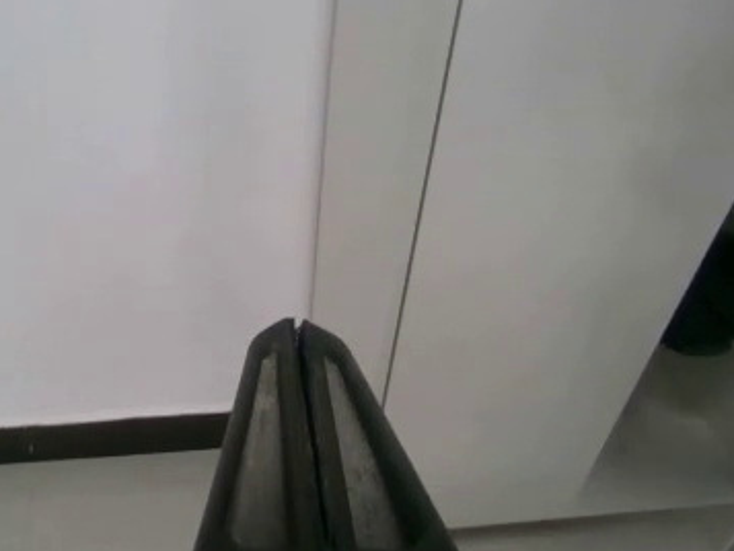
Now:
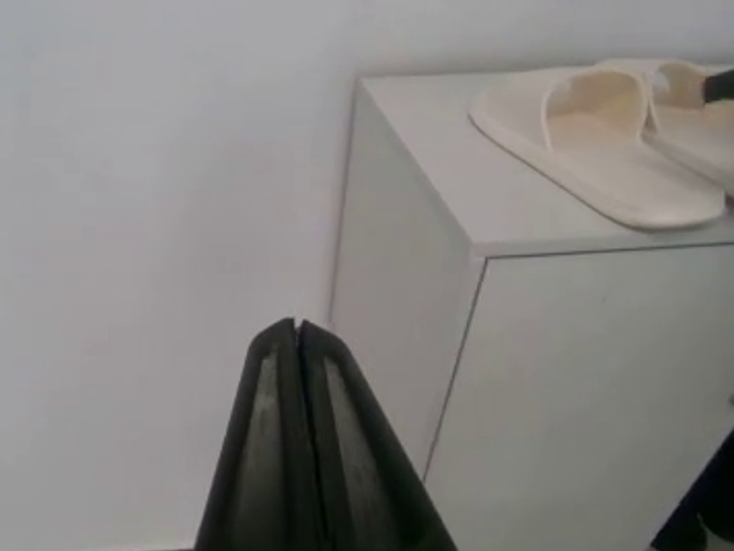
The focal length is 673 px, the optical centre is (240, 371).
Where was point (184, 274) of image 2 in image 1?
[166, 58]
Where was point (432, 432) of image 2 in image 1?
[427, 103]
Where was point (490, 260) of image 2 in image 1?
out of view
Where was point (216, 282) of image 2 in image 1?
[201, 69]
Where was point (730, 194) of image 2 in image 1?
out of view
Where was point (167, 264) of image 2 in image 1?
[148, 45]
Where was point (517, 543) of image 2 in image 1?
[524, 301]
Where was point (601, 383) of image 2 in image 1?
[611, 45]
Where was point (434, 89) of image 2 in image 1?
out of view
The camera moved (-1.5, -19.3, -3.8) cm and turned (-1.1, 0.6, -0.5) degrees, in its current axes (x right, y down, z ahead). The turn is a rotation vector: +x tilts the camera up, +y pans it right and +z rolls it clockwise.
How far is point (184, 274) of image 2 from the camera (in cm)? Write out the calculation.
Same point in image 1: (166, 58)
Lens distortion: small
With the camera's turn undone = (166, 58) rotated by (1.1, -0.6, 0.5) degrees = (161, 41)
Disparity in y = 41 - 274 = -233 px
Pixels from centre = 41 - 371 = -330 px
Depth = (focal length × move down - pixels from centre × move ahead) / disparity = (673 × (-19.3) - (-330) × (-3.8)) / (-233) = (-12988.9 - 1254) / (-233) = -14242.9 / (-233) = 61.1 cm
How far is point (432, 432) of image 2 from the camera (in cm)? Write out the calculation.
Same point in image 1: (427, 103)
Lens distortion: small
With the camera's turn undone = (427, 103) rotated by (1.1, -0.6, 0.5) degrees = (423, 90)
Disparity in y = 90 - 432 = -342 px
Pixels from centre = 90 - 371 = -281 px
Depth = (focal length × move down - pixels from centre × move ahead) / disparity = (673 × (-19.3) - (-281) × (-3.8)) / (-342) = (-12988.9 - 1067.8) / (-342) = -14056.7 / (-342) = 41.1 cm
